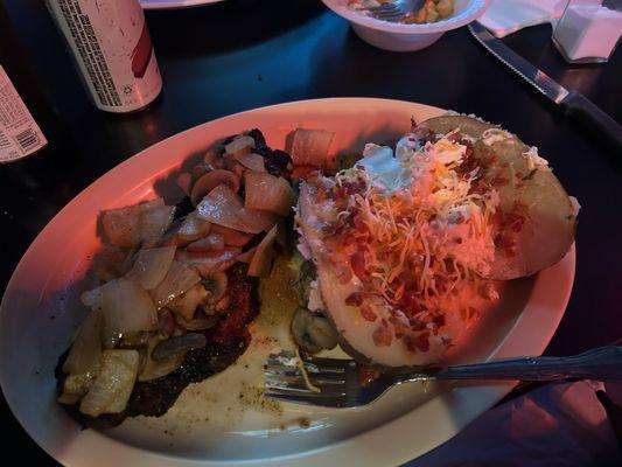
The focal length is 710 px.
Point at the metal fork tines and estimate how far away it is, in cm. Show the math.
Position in the image: (323, 380)
Edge pixels: (265, 374), (398, 383)
Span in pixels = sqrt((398 - 265)^2 + (383 - 374)^2) = 133 px
Actual span: about 6.8 cm
Depth = focal length * actual span / span in pixels = 710 * 6.8 / 133 = 36.3 cm
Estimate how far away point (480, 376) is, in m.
0.330
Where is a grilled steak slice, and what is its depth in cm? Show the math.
Position in the image: (193, 362)
Edge pixels: (83, 425), (256, 306)
Span in pixels = sqrt((256 - 83)^2 + (425 - 306)^2) = 210 px
Actual span: about 10.7 cm
Depth = focal length * actual span / span in pixels = 710 * 10.7 / 210 = 36.2 cm
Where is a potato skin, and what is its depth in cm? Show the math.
Position in the image: (518, 197)
Edge pixels: (470, 117), (554, 263)
Span in pixels = sqrt((554 - 470)^2 + (263 - 117)^2) = 168 px
Actual span: about 9.0 cm
Depth = focal length * actual span / span in pixels = 710 * 9.0 / 168 = 38.0 cm
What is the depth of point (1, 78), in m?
0.369
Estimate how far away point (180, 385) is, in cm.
35.5
